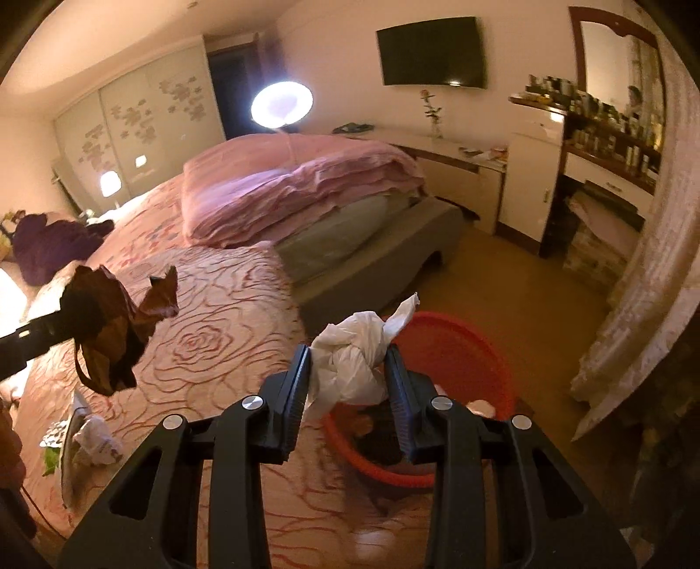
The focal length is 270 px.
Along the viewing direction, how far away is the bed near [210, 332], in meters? approximately 0.285 meters
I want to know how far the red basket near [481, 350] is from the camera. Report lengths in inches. approximately 11.2 inches
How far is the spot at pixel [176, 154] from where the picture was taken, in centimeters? approximately 267.2 centimeters
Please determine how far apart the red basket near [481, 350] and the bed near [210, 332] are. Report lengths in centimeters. approximately 32.1 centimeters
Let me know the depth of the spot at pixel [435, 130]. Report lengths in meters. approximately 1.572 meters
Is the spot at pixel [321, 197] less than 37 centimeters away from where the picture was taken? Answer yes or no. no
